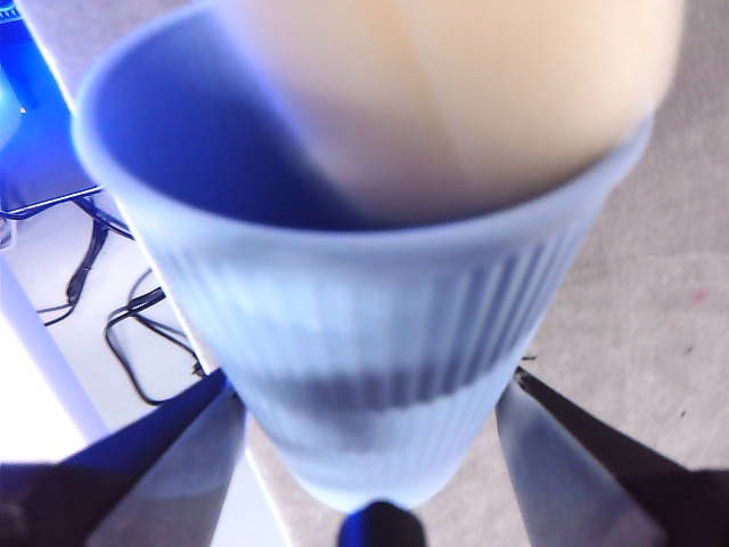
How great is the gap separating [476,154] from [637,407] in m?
0.240

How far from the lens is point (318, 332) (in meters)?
0.077

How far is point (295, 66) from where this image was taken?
113 millimetres

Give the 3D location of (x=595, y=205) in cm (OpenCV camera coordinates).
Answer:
(8.1, -2.4, 18.9)

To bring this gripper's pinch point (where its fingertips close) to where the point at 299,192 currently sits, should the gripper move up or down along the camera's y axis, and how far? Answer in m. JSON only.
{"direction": "up", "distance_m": 0.045}

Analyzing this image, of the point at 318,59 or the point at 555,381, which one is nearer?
the point at 318,59

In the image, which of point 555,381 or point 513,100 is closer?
point 513,100

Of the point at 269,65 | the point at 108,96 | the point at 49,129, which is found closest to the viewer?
the point at 108,96

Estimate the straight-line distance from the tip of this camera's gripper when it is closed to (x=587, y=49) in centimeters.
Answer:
12.4

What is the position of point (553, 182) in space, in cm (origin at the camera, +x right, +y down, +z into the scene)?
(5.3, -2.6, 15.2)

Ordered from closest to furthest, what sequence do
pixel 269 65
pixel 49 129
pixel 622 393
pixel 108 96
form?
pixel 108 96, pixel 269 65, pixel 622 393, pixel 49 129

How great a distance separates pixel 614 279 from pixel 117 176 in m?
0.243

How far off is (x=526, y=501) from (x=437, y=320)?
0.055m

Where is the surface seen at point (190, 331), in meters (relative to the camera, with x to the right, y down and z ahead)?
(-0.058, 0.019, 0.164)

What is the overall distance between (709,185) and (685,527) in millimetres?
231

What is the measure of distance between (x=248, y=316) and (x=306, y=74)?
63 millimetres

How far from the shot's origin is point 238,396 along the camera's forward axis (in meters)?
0.114

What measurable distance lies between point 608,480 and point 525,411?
0.092 ft

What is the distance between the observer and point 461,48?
133mm

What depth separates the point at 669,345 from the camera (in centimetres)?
29.3

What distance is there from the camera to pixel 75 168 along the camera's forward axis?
2.425ft

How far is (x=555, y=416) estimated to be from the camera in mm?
99

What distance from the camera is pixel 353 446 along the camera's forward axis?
0.325 feet

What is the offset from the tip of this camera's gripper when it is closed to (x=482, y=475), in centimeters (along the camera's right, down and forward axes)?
(6.3, 9.1, 16.2)

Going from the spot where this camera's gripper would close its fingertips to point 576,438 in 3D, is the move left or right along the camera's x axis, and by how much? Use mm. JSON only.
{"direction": "right", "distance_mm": 36}

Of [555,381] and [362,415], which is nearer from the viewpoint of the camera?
[362,415]

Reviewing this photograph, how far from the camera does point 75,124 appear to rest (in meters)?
0.071
